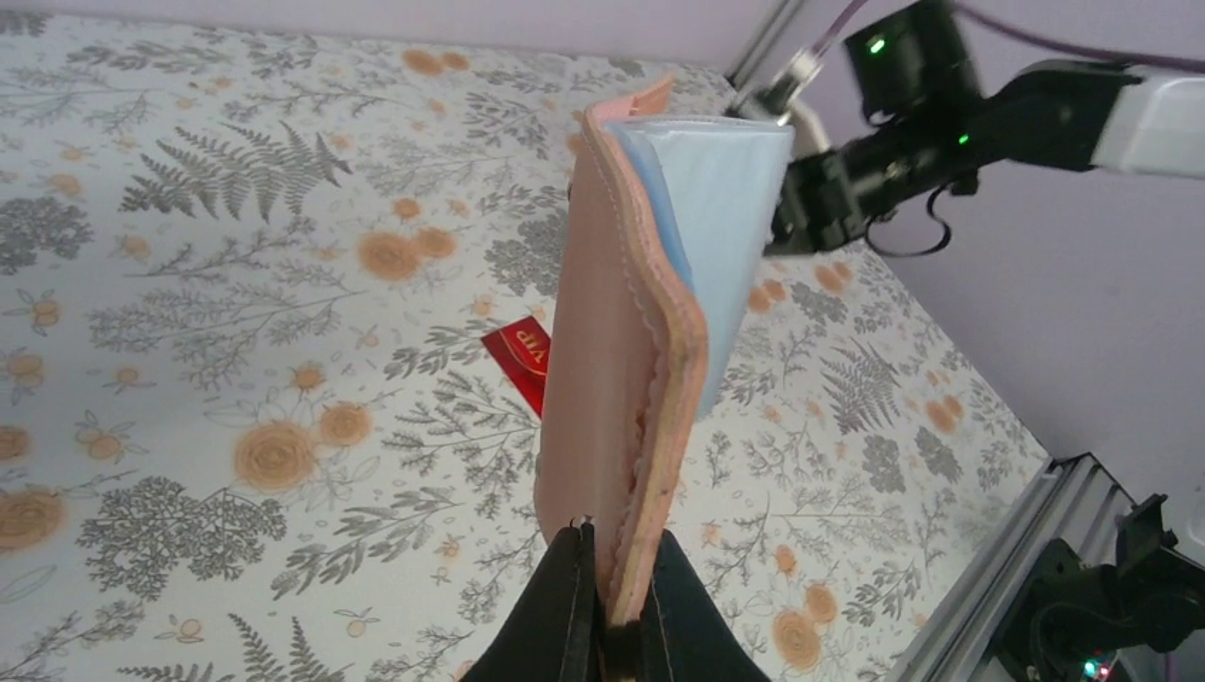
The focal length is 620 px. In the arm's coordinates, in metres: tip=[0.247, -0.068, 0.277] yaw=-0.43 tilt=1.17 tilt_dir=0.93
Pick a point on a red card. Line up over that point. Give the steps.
Red card: pixel (516, 344)
Spot straight below the gripper: below the picture
Offset right in the picture ≈ 0.049 m
Offset up in the picture ≈ 0.256 m
Picture right, in the arm's axes = (cos(yaw), sin(yaw)) = (cos(-0.43), sin(-0.43)) = (0.909, -0.417)
Picture up, in the arm's axes = (-sin(yaw), cos(yaw)) = (0.417, 0.909)
Move = offset right × picture right + offset up × picture up = 0.049 × (0.909, -0.417) + 0.256 × (0.417, 0.909) = (0.151, 0.212) m
Goal = tip + move = (0.247, -0.068) + (0.151, 0.212) = (0.398, 0.144) m
Length of the move = √(0.151² + 0.212²) = 0.260 m
Lined up before the move (within 0.02 m)? 0.260 ≥ 0.02, so no
